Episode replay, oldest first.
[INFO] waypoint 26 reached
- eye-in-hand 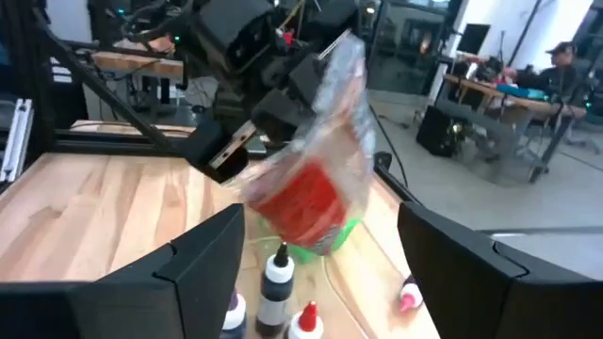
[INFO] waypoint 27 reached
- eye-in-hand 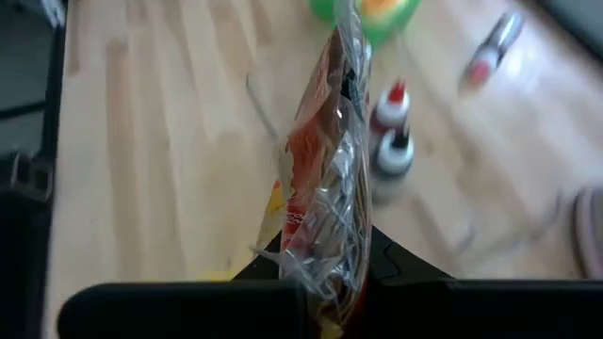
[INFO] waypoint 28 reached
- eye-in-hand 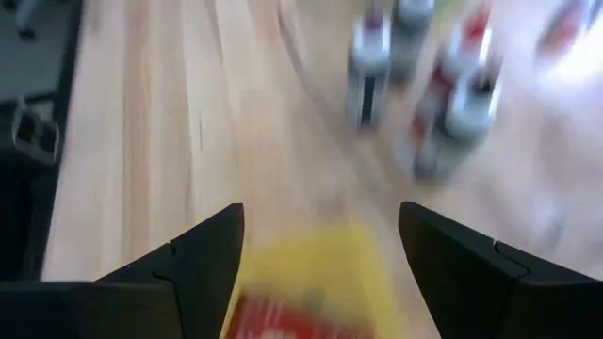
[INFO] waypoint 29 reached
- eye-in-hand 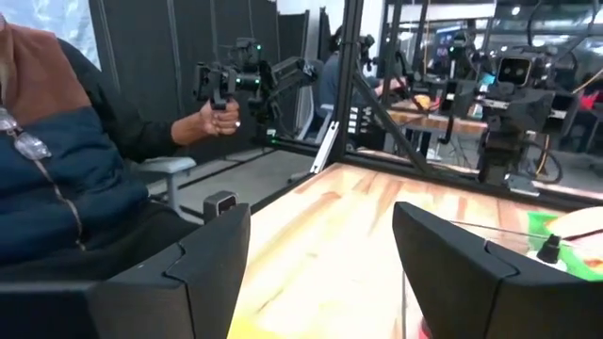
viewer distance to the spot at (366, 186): 67.2 cm
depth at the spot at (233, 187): 266.9 cm
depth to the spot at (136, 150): 77.3 cm
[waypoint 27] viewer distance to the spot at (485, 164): 36.2 cm
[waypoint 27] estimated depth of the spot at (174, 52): 47.1 cm
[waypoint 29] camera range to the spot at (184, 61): 266.5 cm
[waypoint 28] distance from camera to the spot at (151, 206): 29.0 cm
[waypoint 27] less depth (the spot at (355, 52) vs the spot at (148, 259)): the spot at (355, 52)
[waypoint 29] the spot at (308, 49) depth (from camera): 392.0 cm
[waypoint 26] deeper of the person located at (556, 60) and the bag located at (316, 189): the person
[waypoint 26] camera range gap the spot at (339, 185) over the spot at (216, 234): 8.7 cm
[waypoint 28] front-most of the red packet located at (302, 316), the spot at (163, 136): the red packet located at (302, 316)
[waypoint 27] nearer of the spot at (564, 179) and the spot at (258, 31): the spot at (564, 179)
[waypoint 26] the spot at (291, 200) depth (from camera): 16.3 cm
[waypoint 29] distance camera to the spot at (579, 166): 362.0 cm
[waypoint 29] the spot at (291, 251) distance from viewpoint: 42.9 cm
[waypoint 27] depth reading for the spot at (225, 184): 36.4 cm
